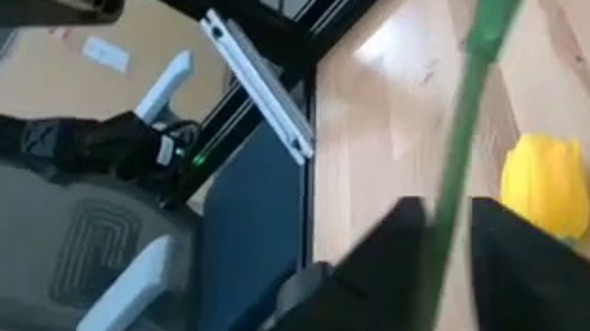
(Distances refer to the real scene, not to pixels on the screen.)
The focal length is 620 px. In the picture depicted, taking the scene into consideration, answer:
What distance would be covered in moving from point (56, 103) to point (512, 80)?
2.711 m

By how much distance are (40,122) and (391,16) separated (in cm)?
38.3

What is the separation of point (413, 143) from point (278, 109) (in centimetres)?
16.1

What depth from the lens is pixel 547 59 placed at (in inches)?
12.05

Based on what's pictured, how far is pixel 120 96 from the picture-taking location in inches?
117.03

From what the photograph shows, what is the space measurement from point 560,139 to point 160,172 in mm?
528

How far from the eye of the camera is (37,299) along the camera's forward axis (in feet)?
4.118

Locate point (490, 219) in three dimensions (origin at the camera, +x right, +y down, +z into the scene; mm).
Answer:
(29, 8, 89)

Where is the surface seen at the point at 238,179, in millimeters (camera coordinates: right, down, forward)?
(-121, 30, 1428)

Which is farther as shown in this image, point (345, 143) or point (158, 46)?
point (158, 46)

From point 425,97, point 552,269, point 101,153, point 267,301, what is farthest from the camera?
point 267,301

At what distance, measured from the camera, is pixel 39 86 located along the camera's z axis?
2.793m

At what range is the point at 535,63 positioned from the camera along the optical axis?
0.312 meters

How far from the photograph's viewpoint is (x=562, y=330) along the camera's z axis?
0.196 feet

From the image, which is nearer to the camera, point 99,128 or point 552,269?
point 552,269

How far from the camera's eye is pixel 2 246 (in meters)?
1.316

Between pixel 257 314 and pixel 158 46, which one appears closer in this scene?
pixel 257 314

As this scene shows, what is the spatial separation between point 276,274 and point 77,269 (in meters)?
0.493

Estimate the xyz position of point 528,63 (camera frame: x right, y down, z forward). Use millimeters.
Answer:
(127, -55, 318)

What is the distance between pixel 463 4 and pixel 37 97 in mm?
2639

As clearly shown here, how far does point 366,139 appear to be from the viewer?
43.9 cm

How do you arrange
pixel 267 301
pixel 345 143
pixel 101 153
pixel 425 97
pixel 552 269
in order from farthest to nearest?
1. pixel 267 301
2. pixel 101 153
3. pixel 345 143
4. pixel 425 97
5. pixel 552 269

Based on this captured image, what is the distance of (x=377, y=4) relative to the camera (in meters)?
0.514
